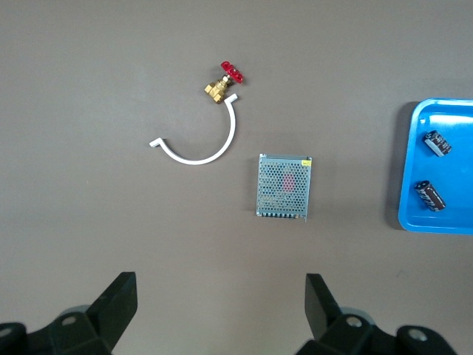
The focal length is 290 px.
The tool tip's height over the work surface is 441 millimetres.
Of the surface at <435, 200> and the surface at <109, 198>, the surface at <435, 200> is higher.
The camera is 594 millimetres above the work surface.
